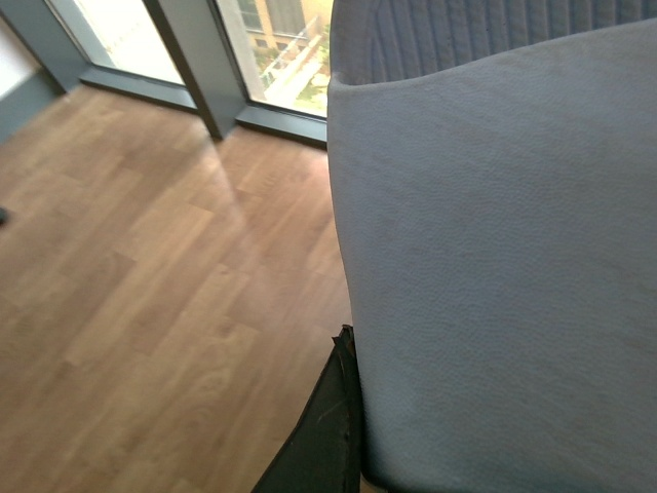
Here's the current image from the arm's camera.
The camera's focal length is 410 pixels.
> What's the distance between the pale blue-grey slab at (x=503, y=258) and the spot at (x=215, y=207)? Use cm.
I'd say 107.5 cm.
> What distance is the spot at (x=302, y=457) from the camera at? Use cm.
Looks like 6.1 cm.
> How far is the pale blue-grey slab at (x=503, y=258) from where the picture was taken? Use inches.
Around 2.7 in.
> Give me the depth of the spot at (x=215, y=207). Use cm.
I'd estimate 108.5 cm.
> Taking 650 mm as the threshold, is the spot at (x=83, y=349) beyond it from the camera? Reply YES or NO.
YES
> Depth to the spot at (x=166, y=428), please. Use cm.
Its depth is about 79.2 cm.
